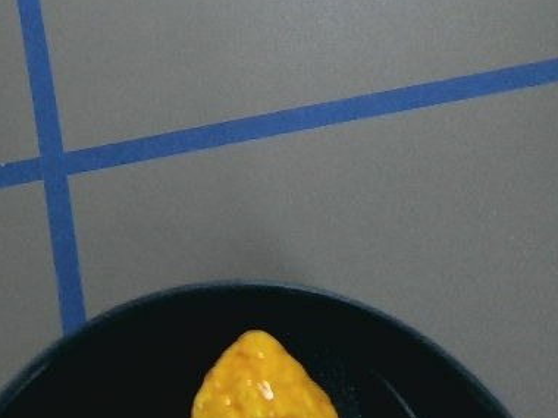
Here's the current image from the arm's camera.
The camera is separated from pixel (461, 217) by 271 mm.
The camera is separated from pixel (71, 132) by 263 mm.
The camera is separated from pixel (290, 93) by 273 mm.
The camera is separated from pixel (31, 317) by 251 mm.
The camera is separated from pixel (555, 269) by 271 mm.
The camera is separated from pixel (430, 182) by 272 mm.
